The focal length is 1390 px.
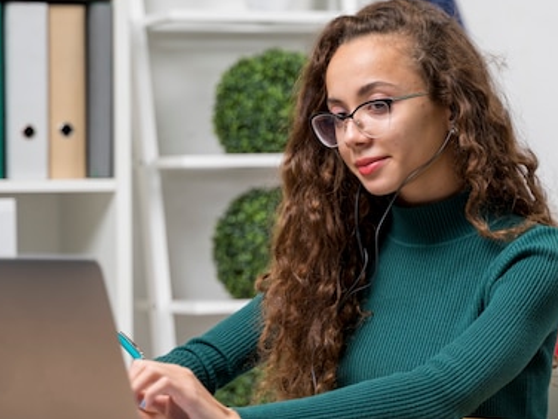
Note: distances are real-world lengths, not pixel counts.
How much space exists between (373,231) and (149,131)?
1.06 m

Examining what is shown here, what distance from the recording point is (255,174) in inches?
121

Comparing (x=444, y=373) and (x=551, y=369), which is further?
(x=551, y=369)

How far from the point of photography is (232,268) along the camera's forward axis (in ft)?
9.42

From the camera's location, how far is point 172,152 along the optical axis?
10.0 ft

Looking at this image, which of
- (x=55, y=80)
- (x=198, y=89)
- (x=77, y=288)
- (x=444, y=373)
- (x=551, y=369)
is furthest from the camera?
(x=198, y=89)

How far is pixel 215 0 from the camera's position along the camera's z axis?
10.0 ft

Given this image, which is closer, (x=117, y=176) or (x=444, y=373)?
(x=444, y=373)

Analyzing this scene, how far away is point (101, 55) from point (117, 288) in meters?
0.44

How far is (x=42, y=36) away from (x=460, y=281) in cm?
111

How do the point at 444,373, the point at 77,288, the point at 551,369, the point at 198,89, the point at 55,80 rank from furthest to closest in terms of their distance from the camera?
the point at 198,89 > the point at 55,80 > the point at 551,369 > the point at 444,373 > the point at 77,288

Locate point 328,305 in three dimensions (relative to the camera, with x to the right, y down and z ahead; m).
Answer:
(0.07, 0.13, 1.83)

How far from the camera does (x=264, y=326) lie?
1871 millimetres

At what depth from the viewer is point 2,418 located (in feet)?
3.75

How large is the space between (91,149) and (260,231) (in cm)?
43

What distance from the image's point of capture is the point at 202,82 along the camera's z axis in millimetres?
3047

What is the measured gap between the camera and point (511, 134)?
71.9 inches

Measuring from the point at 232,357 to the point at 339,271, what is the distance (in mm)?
184

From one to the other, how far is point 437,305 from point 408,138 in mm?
214

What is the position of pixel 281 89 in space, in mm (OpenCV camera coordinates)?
(4, -242, 2810)

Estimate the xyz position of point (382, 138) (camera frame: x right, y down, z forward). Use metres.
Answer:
(0.13, -0.09, 1.72)

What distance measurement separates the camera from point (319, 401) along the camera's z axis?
4.57 ft

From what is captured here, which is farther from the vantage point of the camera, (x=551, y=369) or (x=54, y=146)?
(x=54, y=146)
